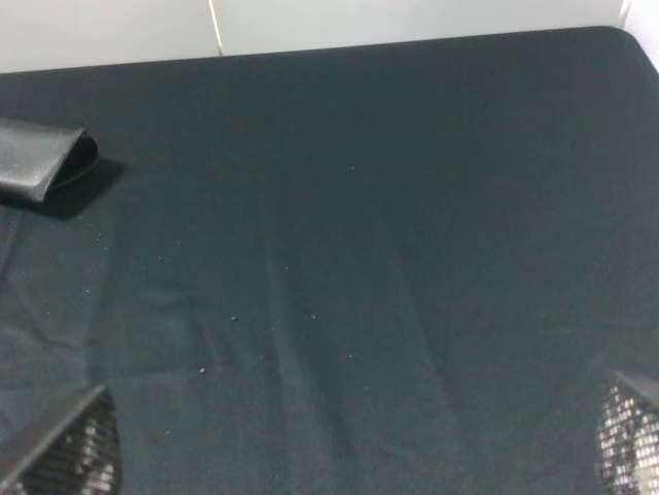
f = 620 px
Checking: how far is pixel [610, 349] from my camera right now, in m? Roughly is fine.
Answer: 0.41 metres
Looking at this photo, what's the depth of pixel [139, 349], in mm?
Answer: 426 millimetres
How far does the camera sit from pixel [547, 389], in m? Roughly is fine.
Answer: 0.39 metres
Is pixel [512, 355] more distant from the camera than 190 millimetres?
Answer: yes
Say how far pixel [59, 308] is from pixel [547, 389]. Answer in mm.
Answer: 341 millimetres
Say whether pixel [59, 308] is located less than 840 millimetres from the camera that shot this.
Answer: yes
